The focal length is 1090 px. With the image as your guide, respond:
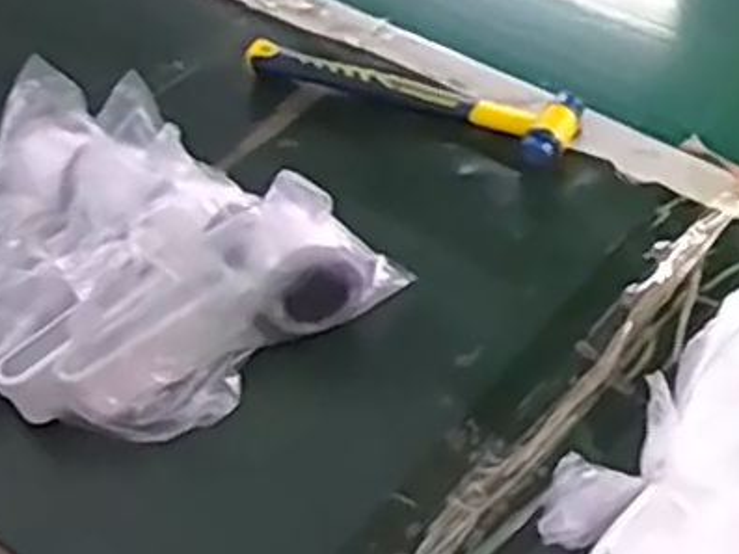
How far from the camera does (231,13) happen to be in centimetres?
87.1

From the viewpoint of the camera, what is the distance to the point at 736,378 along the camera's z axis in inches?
19.28

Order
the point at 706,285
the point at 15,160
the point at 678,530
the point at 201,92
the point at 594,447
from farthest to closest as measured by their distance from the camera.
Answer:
the point at 201,92, the point at 15,160, the point at 706,285, the point at 594,447, the point at 678,530

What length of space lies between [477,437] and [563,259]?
13.8 centimetres

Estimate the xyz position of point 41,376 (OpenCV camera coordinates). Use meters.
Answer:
(-0.166, 0.052, 0.593)

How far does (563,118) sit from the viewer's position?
70.7cm

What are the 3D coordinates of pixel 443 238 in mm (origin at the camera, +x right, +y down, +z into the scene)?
(47, -24, 678)

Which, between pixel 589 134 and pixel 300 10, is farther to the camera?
pixel 300 10

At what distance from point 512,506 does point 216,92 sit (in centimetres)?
40.8

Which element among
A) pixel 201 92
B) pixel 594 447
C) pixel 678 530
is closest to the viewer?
pixel 678 530

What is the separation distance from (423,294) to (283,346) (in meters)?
0.086

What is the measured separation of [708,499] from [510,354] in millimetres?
172

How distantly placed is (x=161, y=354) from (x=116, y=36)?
36.2cm

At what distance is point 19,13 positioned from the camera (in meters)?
0.907

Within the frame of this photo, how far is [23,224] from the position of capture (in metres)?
0.649

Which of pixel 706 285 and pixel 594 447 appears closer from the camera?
pixel 594 447

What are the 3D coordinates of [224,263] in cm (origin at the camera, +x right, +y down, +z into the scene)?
(-7.6, -0.7, 60.3)

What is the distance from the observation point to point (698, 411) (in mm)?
484

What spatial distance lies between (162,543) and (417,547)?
0.531 feet

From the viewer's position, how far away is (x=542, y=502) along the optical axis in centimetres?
52.3

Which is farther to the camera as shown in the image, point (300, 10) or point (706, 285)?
point (300, 10)

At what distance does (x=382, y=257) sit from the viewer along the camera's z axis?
0.640 meters

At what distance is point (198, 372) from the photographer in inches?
24.08
